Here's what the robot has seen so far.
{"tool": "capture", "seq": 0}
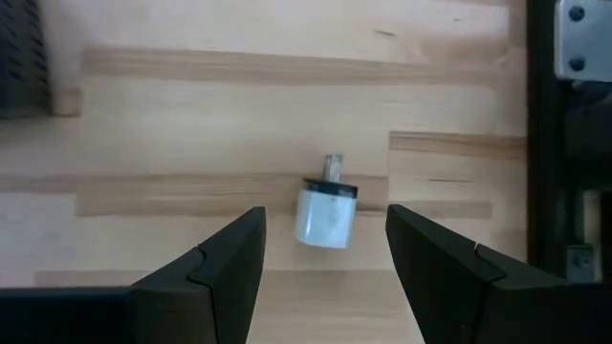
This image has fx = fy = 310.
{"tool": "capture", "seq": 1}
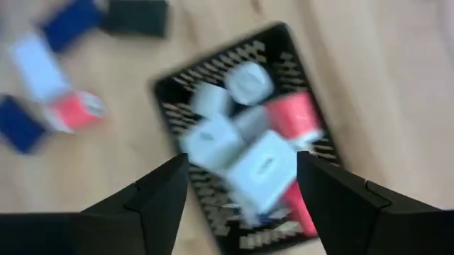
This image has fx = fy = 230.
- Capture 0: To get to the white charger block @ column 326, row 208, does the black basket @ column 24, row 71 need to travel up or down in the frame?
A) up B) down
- B)
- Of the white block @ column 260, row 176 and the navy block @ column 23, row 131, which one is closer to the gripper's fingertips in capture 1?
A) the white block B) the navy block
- A)
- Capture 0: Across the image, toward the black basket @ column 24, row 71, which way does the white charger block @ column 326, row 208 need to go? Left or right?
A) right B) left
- B)
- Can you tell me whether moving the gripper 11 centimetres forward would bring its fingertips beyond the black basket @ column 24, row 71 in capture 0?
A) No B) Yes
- B)
